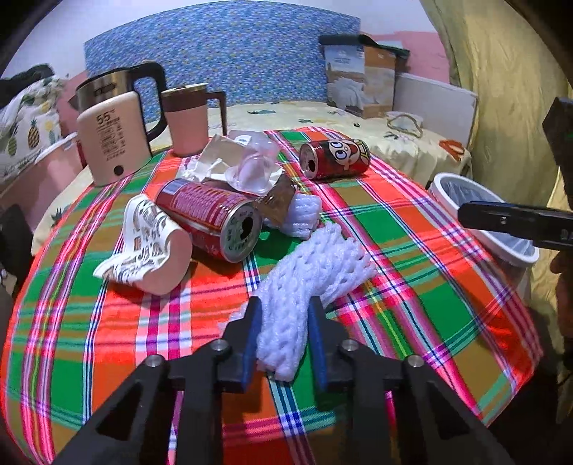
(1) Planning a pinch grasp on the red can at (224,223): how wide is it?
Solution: 45 mm
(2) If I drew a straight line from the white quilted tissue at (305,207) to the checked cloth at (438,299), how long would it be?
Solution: 135 mm
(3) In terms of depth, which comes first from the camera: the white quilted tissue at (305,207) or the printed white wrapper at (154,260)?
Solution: the printed white wrapper
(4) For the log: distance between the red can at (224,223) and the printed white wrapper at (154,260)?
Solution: 57 mm
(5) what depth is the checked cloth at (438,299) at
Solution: 140 mm
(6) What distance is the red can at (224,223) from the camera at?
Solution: 139 mm
